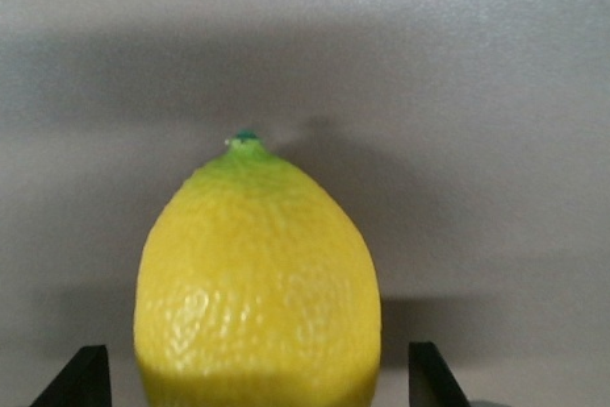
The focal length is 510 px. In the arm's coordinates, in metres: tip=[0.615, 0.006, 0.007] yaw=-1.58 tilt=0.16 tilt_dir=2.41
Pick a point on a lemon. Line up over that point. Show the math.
Lemon: pixel (257, 324)
Going straight down, the gripper lands at: (260, 350)
Offset right in the picture ≈ 0.008 m
Offset up in the picture ≈ 0.038 m
Picture right, in the arm's axes = (cos(yaw), sin(yaw)) = (cos(-1.58), sin(-1.58)) = (-0.009, -1.000)
Picture up, in the arm's axes = (-sin(yaw), cos(yaw)) = (1.000, -0.009)
Move = offset right × picture right + offset up × picture up = 0.008 × (-0.009, -1.000) + 0.038 × (1.000, -0.009) = (0.038, -0.008) m
Goal = tip + move = (0.615, 0.006) + (0.038, -0.008) = (0.653, -0.002) m
Distance to move = √(0.038² + (-0.008)²) = 0.039 m
Lined up already (within 0.02 m)? 0.039 ≥ 0.02, so no
